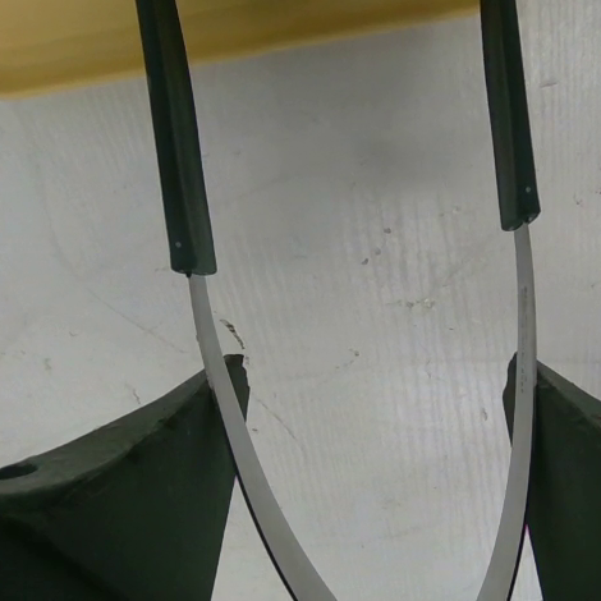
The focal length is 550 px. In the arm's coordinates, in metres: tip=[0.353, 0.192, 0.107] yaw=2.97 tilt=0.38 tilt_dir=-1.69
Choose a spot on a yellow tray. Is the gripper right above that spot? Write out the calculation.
Yellow tray: pixel (13, 41)
Going straight down, the gripper lands at: (383, 238)
Error right in the image ≈ -0.128 m
Error up in the image ≈ 0.075 m
Image right, in the arm's axes = (cos(yaw), sin(yaw)) = (cos(2.97), sin(2.97)) = (-0.985, 0.171)
Image up, in the arm's axes = (-sin(yaw), cos(yaw)) = (-0.171, -0.985)
Move = error right × image right + error up × image up = -0.128 × (-0.985, 0.171) + 0.075 × (-0.171, -0.985) = (0.113, -0.096) m
Goal = tip + move = (0.353, 0.192) + (0.113, -0.096) = (0.466, 0.096) m
Distance to move = √(0.113² + (-0.096)²) = 0.148 m
Lined up (within 0.02 m)? 0.148 ≥ 0.02, so no
